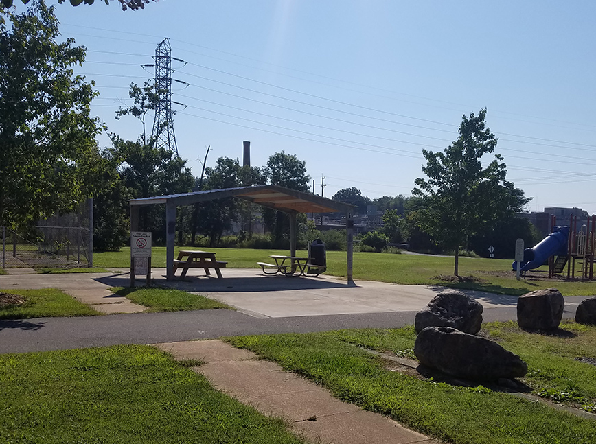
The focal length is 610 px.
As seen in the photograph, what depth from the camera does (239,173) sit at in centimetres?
7299

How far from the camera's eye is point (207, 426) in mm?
4801

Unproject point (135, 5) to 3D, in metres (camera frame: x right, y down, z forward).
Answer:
(-0.89, -1.19, 3.37)

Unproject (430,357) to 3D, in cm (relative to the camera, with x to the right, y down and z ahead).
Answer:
(154, 159, 711)

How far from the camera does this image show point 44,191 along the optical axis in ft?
40.0

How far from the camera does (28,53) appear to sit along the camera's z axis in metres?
11.5

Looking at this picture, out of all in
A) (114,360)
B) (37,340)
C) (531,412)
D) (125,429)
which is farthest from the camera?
(37,340)

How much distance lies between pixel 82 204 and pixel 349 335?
18215 millimetres

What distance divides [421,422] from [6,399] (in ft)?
11.8

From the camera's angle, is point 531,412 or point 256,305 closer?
point 531,412

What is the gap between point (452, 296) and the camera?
958 cm

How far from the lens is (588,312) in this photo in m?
12.5

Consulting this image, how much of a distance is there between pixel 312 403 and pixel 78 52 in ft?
30.7

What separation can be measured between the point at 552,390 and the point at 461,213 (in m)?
17.8

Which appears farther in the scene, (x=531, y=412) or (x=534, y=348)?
(x=534, y=348)

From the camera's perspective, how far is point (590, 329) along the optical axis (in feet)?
38.3

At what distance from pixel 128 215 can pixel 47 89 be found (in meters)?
32.2

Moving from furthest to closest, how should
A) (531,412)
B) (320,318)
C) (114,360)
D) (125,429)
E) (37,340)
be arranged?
(320,318) > (37,340) > (114,360) > (531,412) > (125,429)

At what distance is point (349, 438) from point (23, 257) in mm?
24330

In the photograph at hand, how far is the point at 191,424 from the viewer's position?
484cm

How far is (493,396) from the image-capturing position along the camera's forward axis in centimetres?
608

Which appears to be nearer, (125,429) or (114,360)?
(125,429)

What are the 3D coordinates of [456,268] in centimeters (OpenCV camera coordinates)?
(654, 193, 2519)
